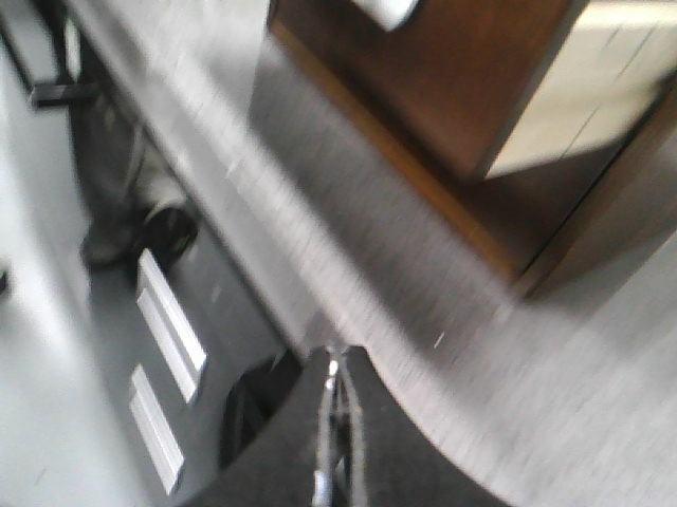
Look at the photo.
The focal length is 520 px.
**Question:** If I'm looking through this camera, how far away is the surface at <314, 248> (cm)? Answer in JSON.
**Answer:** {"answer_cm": 31.6}

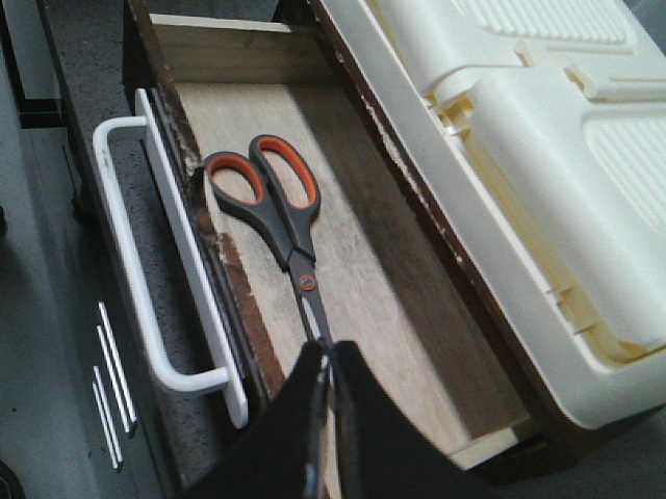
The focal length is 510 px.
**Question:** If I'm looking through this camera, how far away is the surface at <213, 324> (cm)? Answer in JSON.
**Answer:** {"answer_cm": 23.8}

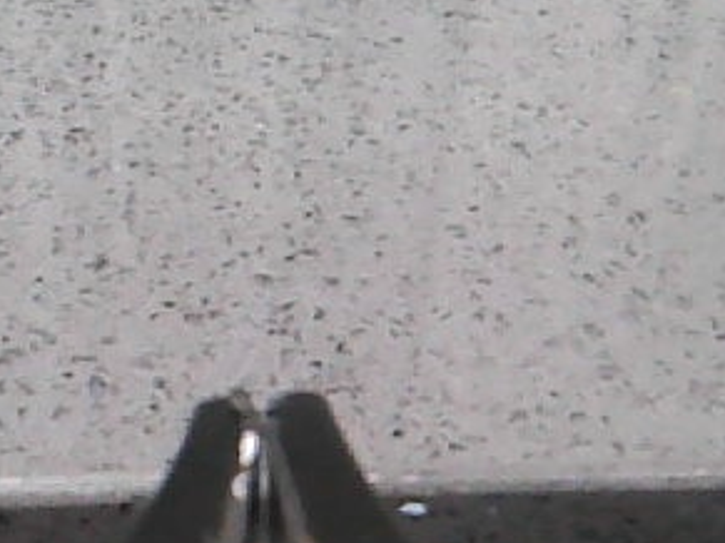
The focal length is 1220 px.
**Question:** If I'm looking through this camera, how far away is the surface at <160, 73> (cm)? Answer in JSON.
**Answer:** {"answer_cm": 23.5}

